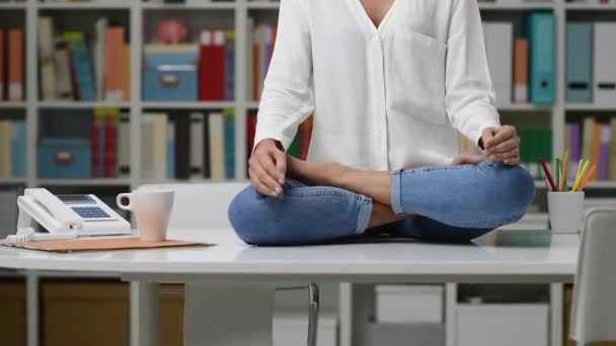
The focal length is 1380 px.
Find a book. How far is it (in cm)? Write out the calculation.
Position in the image: (47, 58)
Edge pixels: (45, 16), (49, 99)
Apparent size = √((49 − 45)² + (99 − 16)²) = 83 px
True size ≈ 29.1 cm
Distance from the camera = focal length × true size / apparent size = 1380 × 29.1 / 83 = 483.8 cm
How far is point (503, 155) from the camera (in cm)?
269.2
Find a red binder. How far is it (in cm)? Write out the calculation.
Position in the image: (212, 66)
Edge pixels: (211, 100), (213, 30)
Apparent size = √((213 − 211)² + (100 − 30)²) = 70 px
True size ≈ 24.3 cm
Distance from the camera = focal length × true size / apparent size = 1380 × 24.3 / 70 = 479.1 cm
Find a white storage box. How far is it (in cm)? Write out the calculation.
Position in the image: (409, 304)
Edge pixels: (376, 304), (442, 304)
Apparent size = 442 − 376 = 66 px
True size ≈ 22.3 cm
Distance from the camera = focal length × true size / apparent size = 1380 × 22.3 / 66 = 466.3 cm
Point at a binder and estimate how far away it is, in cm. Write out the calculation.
Position in the image: (542, 57)
Edge pixels: (541, 12), (543, 104)
Apparent size = √((543 − 541)² + (104 − 12)²) = 92 px
True size ≈ 31.3 cm
Distance from the camera = focal length × true size / apparent size = 1380 × 31.3 / 92 = 469.5 cm
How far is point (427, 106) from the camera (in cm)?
300.6
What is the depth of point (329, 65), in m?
3.04
